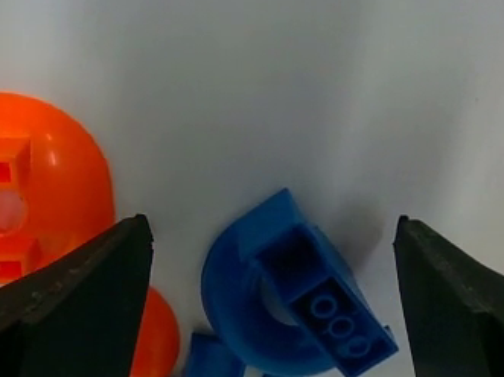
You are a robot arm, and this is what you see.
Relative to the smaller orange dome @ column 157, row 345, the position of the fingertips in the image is higher.
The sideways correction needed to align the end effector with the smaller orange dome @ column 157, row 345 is 3.2 centimetres to the left.
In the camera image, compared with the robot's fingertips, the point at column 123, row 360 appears lower.
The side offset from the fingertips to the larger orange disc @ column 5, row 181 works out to 5.6 centimetres to the left.
